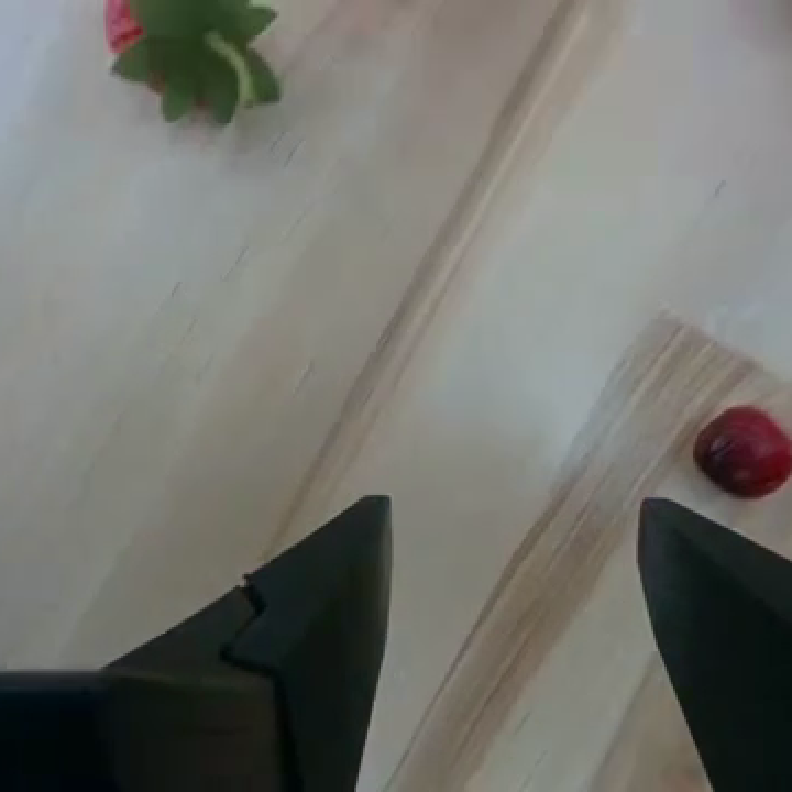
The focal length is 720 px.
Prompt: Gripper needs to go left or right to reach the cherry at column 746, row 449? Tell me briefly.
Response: The answer is right.

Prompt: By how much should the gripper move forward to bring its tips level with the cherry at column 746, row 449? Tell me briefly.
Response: 6.1 cm ahead.

